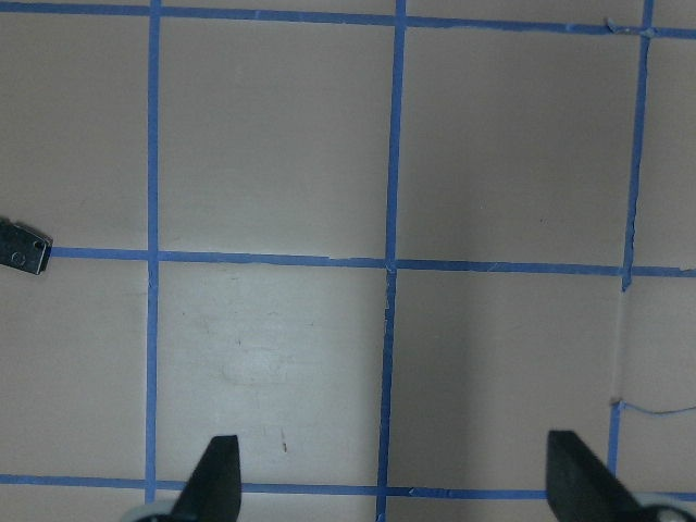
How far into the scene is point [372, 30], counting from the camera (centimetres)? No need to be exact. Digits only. 50
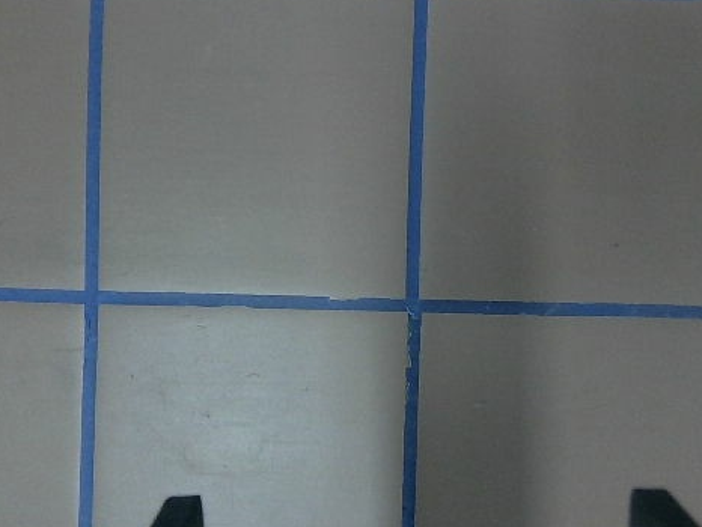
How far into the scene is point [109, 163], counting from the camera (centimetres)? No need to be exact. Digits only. 52
